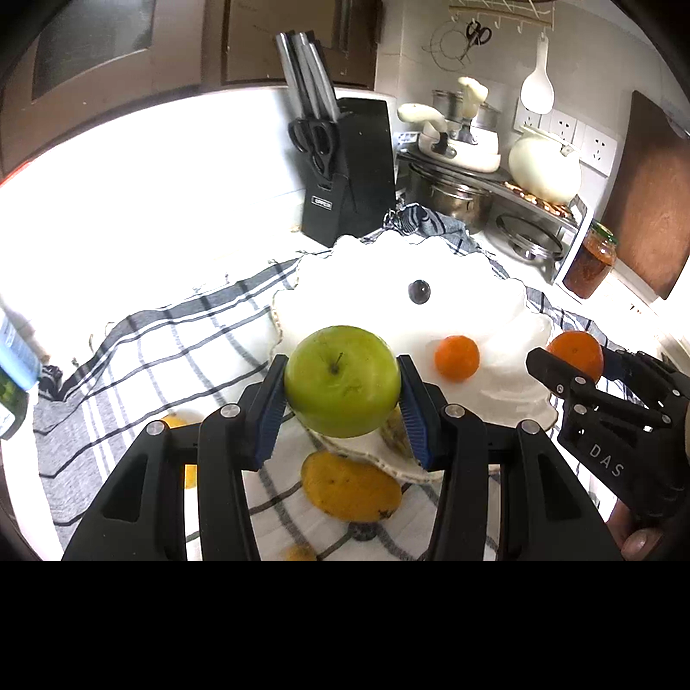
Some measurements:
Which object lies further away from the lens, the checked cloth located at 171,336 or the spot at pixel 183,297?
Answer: the spot at pixel 183,297
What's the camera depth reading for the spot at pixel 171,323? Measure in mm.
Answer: 275 mm
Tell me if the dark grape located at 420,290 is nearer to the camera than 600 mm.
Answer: yep
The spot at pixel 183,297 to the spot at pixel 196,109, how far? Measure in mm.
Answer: 254 mm
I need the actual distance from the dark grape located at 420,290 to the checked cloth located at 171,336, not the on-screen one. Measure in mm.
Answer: 303 mm
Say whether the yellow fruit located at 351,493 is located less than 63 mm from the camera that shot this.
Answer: nope
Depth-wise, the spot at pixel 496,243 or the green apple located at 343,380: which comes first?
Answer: the green apple located at 343,380
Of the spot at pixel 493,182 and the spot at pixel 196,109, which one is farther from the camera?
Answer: the spot at pixel 493,182
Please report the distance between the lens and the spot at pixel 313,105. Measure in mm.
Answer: 278 mm
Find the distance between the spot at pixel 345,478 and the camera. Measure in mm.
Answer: 151 mm
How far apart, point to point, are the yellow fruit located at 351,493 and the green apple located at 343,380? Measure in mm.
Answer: 119 mm
